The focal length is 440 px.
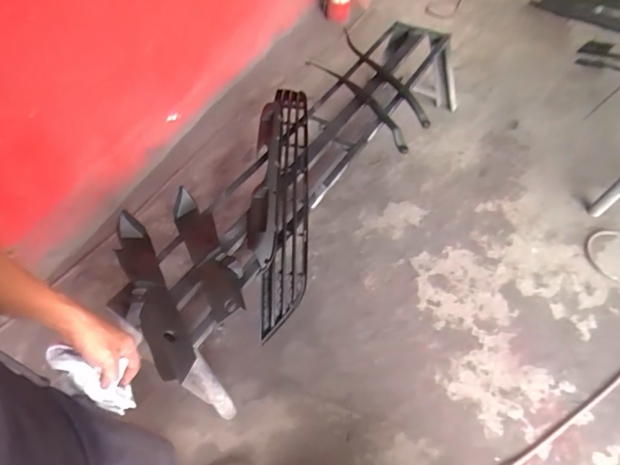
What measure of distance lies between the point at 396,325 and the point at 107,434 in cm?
101.2

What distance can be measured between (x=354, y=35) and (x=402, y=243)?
1.484 m

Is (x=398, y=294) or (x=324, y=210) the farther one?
(x=324, y=210)

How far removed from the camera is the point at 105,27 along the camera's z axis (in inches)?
60.18

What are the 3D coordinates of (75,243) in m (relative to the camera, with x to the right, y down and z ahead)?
(-1.025, 0.050, 1.920)

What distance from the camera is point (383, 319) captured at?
145.1 centimetres

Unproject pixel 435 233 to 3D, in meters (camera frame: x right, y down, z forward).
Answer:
(0.470, 0.005, 1.645)

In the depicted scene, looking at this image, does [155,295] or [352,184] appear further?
[352,184]

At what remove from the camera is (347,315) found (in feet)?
4.833

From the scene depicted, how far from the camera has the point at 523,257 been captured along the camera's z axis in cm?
153.0

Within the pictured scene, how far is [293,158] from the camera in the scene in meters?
1.416

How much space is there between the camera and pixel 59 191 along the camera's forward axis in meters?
1.553

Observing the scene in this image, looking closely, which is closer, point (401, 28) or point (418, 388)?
point (418, 388)

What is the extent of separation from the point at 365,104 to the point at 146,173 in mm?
1029

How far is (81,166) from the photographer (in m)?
1.574

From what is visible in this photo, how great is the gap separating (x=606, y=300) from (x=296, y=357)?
1026 mm

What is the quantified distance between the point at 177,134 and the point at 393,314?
1.224 metres

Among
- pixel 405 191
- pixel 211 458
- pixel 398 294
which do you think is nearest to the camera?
pixel 211 458

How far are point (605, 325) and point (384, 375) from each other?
730mm

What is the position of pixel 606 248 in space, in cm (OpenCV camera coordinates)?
(103.1, 5.6, 152.9)

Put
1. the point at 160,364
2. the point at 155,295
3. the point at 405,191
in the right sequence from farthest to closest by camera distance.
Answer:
1. the point at 405,191
2. the point at 155,295
3. the point at 160,364

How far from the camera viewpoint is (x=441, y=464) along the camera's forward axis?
46.20 inches

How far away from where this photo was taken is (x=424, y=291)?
4.915 feet
